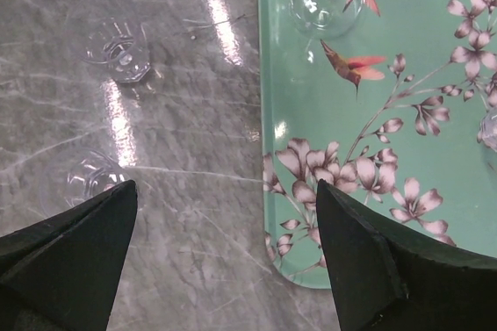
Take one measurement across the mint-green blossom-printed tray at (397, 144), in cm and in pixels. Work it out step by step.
True size ≈ 22.1 cm
Edges: (262, 113), (485, 113)
Size in the image = 485 - 262 = 223 px
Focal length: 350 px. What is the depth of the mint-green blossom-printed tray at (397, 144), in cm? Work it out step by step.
Depth = focal length × true size / size in the image = 350 × 22.1 / 223 = 34.7 cm
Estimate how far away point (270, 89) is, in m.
0.345
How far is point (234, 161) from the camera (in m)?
0.339
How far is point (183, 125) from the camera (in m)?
0.344
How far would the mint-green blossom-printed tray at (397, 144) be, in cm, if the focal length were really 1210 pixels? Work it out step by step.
Depth = focal length × true size / size in the image = 1210 × 22.1 / 223 = 119.9 cm
